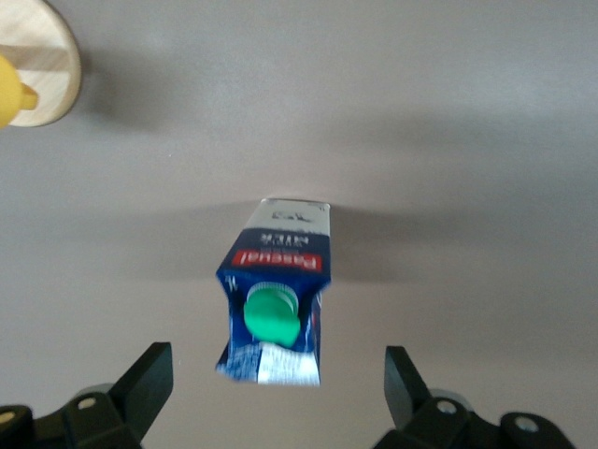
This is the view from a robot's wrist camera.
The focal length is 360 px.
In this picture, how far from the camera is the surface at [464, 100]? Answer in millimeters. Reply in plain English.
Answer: Measured from the camera, the surface at [464, 100] is 357 millimeters away.
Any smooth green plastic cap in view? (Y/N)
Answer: Y
